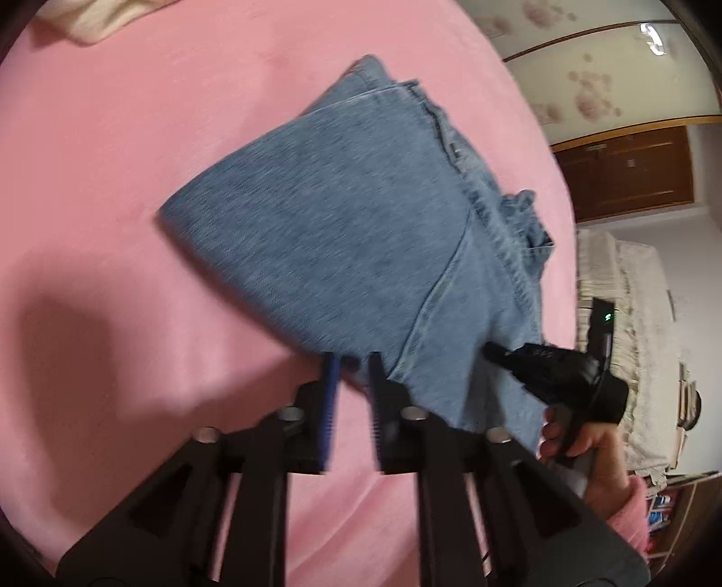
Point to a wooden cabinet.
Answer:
[627, 171]

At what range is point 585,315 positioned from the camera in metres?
1.253

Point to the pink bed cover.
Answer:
[113,158]

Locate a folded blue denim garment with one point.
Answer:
[361,235]

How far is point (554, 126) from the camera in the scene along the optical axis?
159.0 centimetres
